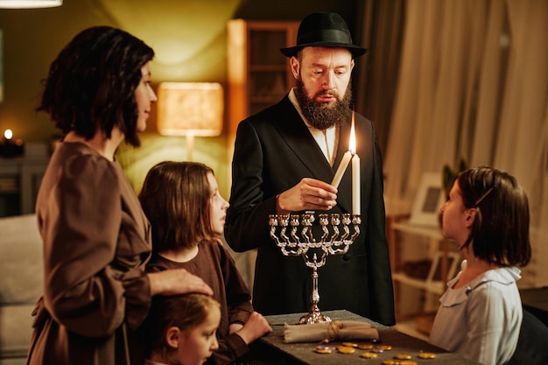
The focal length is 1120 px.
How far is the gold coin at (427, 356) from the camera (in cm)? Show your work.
Endpoints: (417, 355), (436, 356)
Physical size ≈ 4.6 cm
Apparent size = sqrt((436 - 417)^2 + (356 - 355)^2) = 19 px
Depth = focal length * physical size / apparent size = 1120 * 4.6 / 19 = 271.2 cm
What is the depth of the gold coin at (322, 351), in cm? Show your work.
Endpoints: (314, 351), (332, 350)
Physical size ≈ 4.6 cm
Apparent size = sqrt((332 - 314)^2 + (351 - 350)^2) = 18 px
Depth = focal length * physical size / apparent size = 1120 * 4.6 / 18 = 286.2 cm
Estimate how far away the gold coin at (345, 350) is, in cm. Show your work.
Endpoints: (336, 348), (355, 351)
Physical size ≈ 4.9 cm
Apparent size = sqrt((355 - 336)^2 + (351 - 348)^2) = 19 px
Depth = focal length * physical size / apparent size = 1120 * 4.9 / 19 = 288.8 cm
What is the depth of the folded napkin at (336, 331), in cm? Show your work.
Endpoints: (282, 333), (377, 330)
Physical size ≈ 24.8 cm
Apparent size = sqrt((377 - 282)^2 + (333 - 330)^2) = 95 px
Depth = focal length * physical size / apparent size = 1120 * 24.8 / 95 = 292.4 cm
